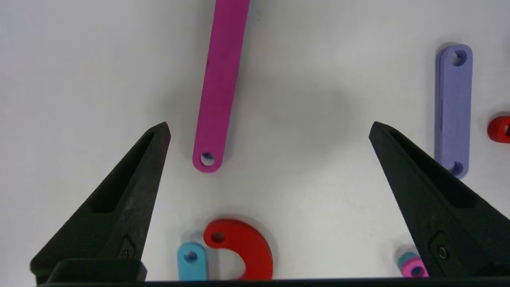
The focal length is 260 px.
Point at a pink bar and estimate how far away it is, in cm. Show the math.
Location: (218, 103)
Edge pixels: (203, 82), (234, 87)
Apparent size = √((234 − 203)² + (87 − 82)²) = 31 px
Physical size ≈ 1.9 cm
Distance = focal length × physical size / apparent size = 260 × 1.9 / 31 = 15.9 cm
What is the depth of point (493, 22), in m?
0.163
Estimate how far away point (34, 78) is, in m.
0.180
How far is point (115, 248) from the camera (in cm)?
7.0
